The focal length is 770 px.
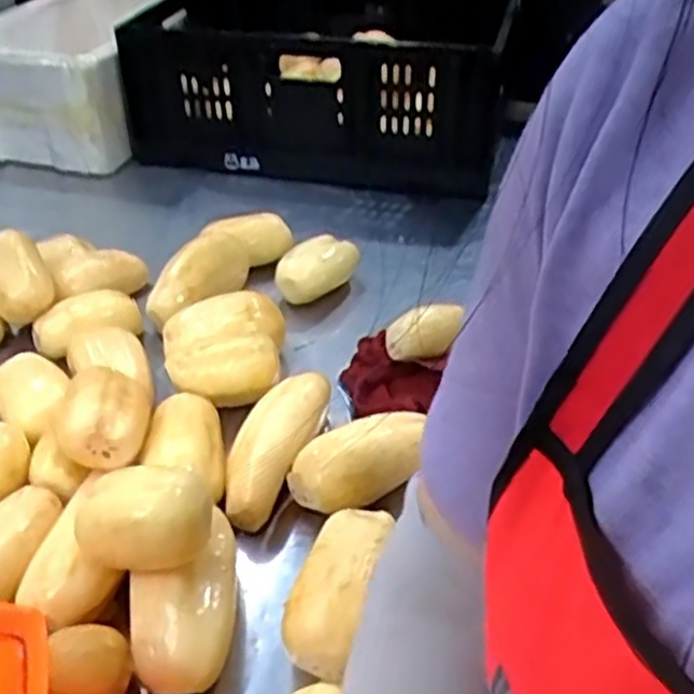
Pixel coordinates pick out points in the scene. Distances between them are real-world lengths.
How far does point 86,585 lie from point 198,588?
8.3 cm

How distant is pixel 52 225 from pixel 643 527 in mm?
1339

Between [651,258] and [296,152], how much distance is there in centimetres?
117.4

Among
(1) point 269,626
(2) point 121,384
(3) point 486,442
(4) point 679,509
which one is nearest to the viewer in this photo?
(4) point 679,509

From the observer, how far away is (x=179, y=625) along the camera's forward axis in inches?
21.46

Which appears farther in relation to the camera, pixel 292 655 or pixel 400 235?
pixel 400 235

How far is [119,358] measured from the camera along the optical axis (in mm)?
873

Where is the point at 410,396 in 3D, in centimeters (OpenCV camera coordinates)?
(6.5, 5.0, 78.6)

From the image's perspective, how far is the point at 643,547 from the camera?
227 mm

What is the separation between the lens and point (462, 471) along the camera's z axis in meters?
0.338

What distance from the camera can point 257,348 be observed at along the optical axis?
798mm

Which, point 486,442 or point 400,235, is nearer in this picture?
point 486,442

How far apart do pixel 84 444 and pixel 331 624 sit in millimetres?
263

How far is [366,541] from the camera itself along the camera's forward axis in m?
0.596

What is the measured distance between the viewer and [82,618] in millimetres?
567

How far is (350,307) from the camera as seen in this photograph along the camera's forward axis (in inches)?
39.91

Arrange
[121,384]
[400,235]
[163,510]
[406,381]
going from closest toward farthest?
1. [163,510]
2. [121,384]
3. [406,381]
4. [400,235]

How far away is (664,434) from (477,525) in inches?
5.10

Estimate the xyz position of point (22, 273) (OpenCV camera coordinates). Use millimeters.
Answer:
(-390, -88, 932)

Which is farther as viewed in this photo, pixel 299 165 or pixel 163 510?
pixel 299 165

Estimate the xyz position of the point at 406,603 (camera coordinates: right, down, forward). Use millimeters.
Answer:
(29, 125, 374)

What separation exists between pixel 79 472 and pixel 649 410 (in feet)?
1.907

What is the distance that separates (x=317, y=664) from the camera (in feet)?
1.781
